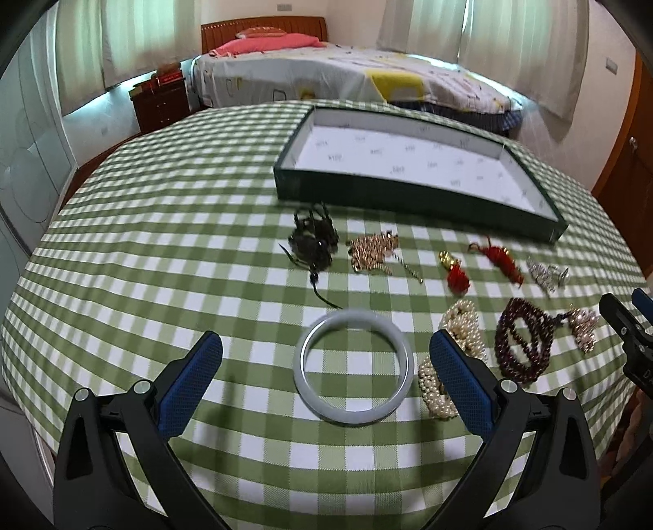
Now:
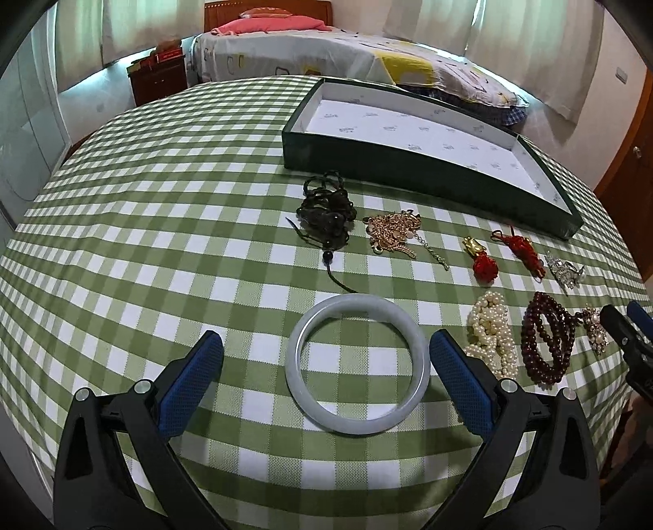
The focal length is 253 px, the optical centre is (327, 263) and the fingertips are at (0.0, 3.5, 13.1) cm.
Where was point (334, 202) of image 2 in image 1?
[320, 230]
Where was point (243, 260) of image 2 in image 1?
[245, 282]
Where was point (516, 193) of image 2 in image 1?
[496, 206]
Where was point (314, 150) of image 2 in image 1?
[303, 183]
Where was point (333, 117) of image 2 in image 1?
[323, 144]
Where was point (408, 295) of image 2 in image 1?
[384, 307]
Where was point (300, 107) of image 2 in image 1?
[292, 139]
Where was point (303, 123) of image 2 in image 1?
[294, 155]
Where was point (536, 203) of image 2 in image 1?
[517, 213]
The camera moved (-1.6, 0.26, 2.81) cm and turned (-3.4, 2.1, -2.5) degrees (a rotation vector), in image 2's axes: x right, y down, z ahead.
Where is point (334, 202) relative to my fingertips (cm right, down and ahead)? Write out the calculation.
Match in image 1: (320, 230)
Lens distortion: small
Without the rotation = (320, 230) rotated by (3.4, -2.1, 2.5) degrees = (312, 214)
Disparity in x = 312 - 334 = -22 px
Pixels from centre = 312 - 327 = -15 px
Depth = (focal length · move right - pixels from centre · move ahead) / disparity = (253 · (-1.6) - (-15) · 2.81) / (-22) = (-404.8 - (-42.15)) / (-22) = -362.65 / (-22) = 16.5 cm
Right of the camera = (x - centre x) · depth / focal length = (334 - 327) · 16.5 / 253 = 0.5 cm
Down from the camera = (y - centre y) · depth / focal length = (202 - 263) · 16.5 / 253 = -4.0 cm
Offset = (right, down, depth) - fingertips = (0.5, -4.0, 16.5) - (0.0, 3.5, 13.1) = (0.5, -7.5, 3.4) cm
Between the fingers? no
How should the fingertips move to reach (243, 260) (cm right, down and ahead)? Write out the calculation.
Match in image 1: (245, 282)
Lens distortion: small
Without the rotation = (245, 282) rotated by (3.4, -2.1, 2.5) degrees = (234, 263)
Disparity in x = 234 - 243 = -9 px, too small to triangulate
Depth by eye ≈ 14.3 cm
Right of the camera ≈ -4.9 cm
Down from the camera ≈ -0.2 cm
Offset = (right, down, depth) - fingertips = (-4.9, -0.2, 14.3) - (0.0, 3.5, 13.1) = (-4.9, -3.7, 1.2) cm
Between the fingers? no
